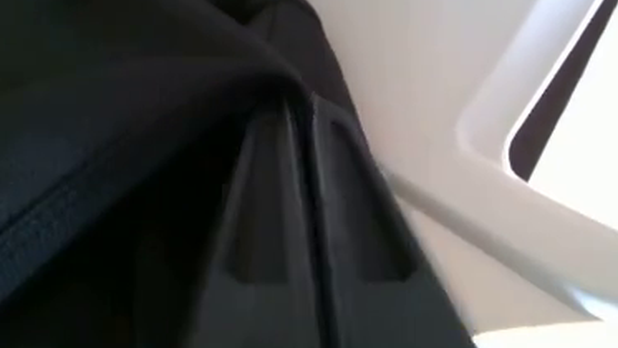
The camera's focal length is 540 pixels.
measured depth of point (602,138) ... 45.2 centimeters.
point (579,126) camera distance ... 47.0 centimeters.
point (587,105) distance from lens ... 46.9 centimeters.
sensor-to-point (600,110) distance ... 45.8 centimeters.
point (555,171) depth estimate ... 47.6 centimeters.
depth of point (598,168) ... 44.9 centimeters.
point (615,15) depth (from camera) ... 46.4 centimeters.
